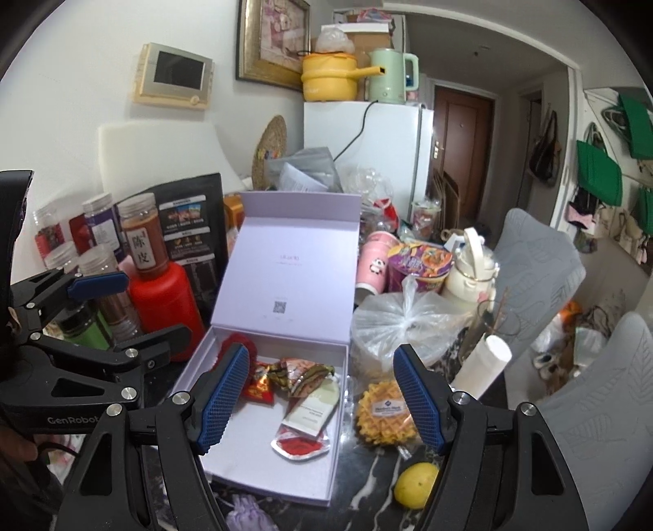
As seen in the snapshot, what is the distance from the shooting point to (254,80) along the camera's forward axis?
60.5 cm

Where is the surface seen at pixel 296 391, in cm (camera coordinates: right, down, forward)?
(-3.1, 14.1, 29.1)

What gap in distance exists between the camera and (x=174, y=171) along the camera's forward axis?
0.470 metres

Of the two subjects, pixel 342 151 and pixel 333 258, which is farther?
pixel 342 151

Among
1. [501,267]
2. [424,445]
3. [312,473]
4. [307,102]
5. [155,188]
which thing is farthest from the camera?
[307,102]

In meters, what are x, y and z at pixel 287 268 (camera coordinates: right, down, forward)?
(-0.056, -0.016, 0.410)

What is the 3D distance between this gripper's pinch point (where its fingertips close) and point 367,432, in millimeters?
215

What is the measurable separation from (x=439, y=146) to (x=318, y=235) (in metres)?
3.557

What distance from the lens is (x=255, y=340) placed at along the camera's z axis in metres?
0.371

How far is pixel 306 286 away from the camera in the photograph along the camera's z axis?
0.393 m

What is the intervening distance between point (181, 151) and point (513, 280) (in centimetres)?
91.9

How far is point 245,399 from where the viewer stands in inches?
12.78

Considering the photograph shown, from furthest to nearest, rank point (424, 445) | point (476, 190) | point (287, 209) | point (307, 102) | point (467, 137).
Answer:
1. point (476, 190)
2. point (467, 137)
3. point (307, 102)
4. point (287, 209)
5. point (424, 445)

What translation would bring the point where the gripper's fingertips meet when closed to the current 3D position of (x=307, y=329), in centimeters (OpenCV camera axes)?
(-2.1, 3.7, 23.3)

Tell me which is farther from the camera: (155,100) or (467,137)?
(467,137)

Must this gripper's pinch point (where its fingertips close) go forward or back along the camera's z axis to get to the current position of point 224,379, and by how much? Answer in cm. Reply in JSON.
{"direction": "back", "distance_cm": 4.8}

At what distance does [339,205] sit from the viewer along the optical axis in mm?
428

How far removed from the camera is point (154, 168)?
42.0 cm

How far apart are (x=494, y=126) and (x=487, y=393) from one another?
11.917 feet

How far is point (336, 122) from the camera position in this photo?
0.826m

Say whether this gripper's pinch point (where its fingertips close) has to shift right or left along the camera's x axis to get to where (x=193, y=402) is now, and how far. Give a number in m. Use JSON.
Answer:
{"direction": "left", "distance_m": 0.043}

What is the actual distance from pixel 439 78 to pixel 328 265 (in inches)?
143.55

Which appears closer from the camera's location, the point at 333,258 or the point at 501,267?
the point at 333,258

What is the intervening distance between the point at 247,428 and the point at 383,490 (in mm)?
194

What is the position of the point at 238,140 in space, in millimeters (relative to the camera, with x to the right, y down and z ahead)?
(-257, -432, 673)

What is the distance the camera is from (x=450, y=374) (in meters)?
0.363

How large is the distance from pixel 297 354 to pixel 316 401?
8.8cm
